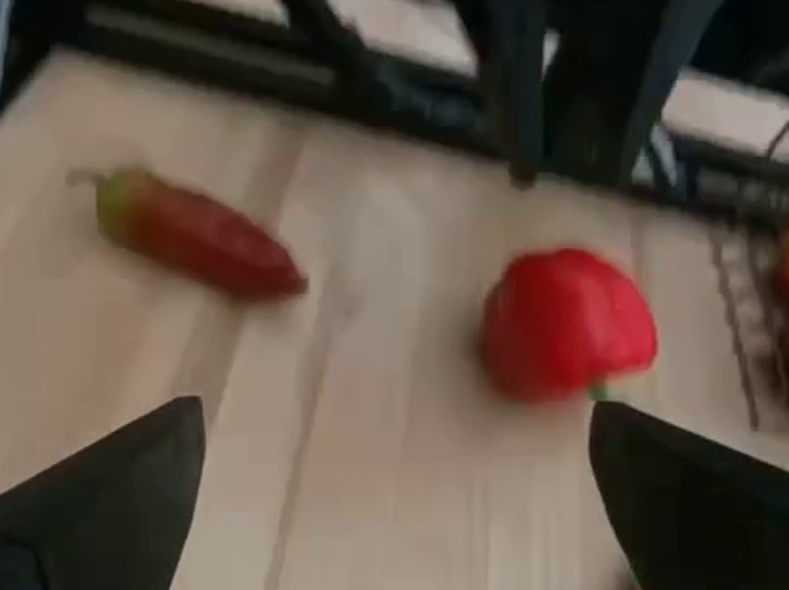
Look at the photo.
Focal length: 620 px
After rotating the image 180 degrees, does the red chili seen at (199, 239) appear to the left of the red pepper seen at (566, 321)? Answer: no
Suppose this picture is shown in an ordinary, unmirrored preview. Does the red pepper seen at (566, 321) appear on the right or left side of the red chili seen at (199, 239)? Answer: right
